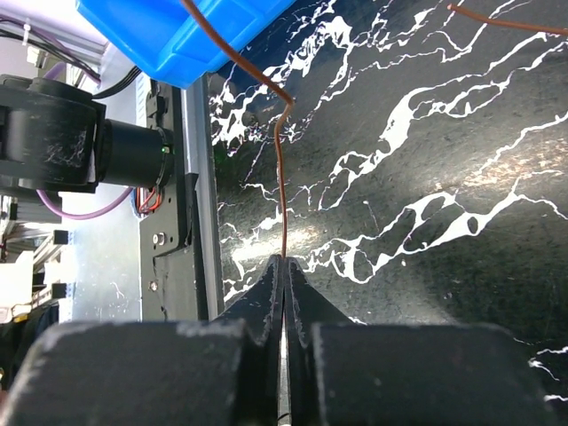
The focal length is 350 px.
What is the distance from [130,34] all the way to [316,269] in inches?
9.16

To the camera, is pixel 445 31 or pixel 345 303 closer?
pixel 445 31

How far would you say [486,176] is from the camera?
0.149 metres

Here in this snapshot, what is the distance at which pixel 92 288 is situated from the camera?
1.803 ft

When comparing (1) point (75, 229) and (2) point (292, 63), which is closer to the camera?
(2) point (292, 63)

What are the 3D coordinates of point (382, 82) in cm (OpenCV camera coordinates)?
(5.2, -7.4, 19.0)

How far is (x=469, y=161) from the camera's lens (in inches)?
6.08

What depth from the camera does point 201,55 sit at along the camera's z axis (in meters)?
0.269

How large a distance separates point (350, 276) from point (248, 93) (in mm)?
173

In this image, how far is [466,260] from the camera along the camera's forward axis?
0.500ft

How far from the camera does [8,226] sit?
1797 millimetres

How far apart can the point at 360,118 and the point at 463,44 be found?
6.1 centimetres

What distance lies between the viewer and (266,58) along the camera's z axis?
0.878ft

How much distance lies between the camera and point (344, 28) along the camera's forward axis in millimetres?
213

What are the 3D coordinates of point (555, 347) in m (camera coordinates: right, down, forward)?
(0.099, 0.048, 0.127)

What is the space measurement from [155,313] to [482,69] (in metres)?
0.351

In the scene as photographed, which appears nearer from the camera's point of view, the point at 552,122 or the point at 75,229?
the point at 552,122
